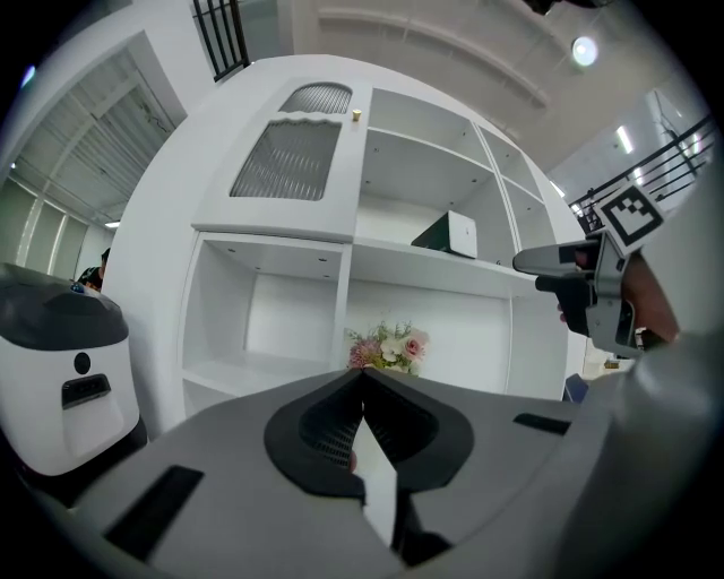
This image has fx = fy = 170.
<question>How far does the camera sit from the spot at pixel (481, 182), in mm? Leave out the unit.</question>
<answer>422</answer>
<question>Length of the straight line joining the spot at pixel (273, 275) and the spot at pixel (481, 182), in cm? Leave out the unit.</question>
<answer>71</answer>
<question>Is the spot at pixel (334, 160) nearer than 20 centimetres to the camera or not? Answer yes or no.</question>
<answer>No.</answer>
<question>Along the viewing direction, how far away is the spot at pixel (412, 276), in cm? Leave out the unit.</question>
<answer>42</answer>
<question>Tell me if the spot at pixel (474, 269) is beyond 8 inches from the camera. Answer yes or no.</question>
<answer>Yes.</answer>
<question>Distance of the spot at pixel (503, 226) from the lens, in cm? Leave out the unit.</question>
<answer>36</answer>
